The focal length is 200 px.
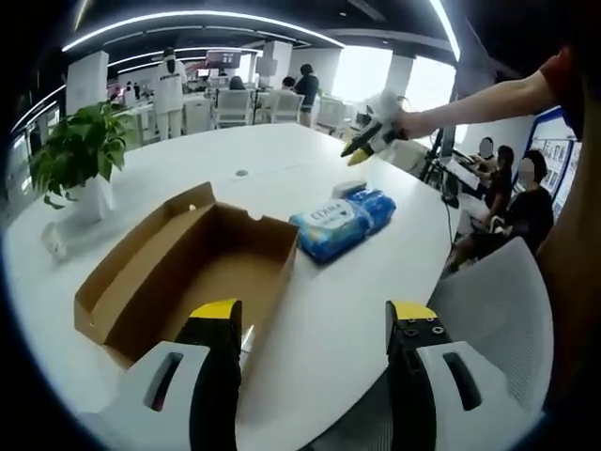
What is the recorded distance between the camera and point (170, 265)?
8.58 inches

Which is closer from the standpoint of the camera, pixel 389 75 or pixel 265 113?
pixel 265 113

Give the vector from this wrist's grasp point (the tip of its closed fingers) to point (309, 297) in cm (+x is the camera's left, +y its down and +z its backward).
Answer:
(-0.3, 7.6, -17.8)

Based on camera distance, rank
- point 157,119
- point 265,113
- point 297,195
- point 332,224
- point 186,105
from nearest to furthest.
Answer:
point 332,224, point 297,195, point 157,119, point 186,105, point 265,113

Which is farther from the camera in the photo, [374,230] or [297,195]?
[297,195]

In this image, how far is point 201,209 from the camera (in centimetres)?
30.4

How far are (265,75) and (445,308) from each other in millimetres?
4085

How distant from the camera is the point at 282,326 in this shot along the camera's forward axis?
0.836 ft

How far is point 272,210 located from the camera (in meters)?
0.460

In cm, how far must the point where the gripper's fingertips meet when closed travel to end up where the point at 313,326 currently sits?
17.6

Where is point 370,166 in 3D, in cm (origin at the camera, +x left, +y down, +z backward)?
(-26.7, -22.5, -82.2)

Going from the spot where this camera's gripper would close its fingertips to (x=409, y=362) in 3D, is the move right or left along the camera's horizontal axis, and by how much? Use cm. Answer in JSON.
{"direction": "right", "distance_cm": 4.2}

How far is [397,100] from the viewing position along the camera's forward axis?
334 mm

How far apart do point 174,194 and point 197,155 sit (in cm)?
27.6

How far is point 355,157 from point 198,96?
357.2cm

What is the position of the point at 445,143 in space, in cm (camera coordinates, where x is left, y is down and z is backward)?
(-71.7, -39.5, -81.4)

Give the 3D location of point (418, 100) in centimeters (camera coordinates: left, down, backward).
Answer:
(-262.3, -284.3, -363.8)

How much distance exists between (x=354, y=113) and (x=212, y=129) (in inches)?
122.57

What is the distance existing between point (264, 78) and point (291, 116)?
46.70 inches

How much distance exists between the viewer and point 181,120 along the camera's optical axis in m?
2.252

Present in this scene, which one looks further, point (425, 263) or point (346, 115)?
point (346, 115)

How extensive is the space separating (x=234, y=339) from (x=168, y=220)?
14.89 inches

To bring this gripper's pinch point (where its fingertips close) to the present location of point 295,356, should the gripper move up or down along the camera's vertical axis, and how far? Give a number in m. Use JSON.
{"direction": "down", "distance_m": 0.136}

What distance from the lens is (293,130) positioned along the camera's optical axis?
1107mm

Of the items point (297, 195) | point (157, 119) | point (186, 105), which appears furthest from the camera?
point (186, 105)

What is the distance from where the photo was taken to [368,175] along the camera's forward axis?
0.739 metres

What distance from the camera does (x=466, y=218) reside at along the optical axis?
1426 millimetres
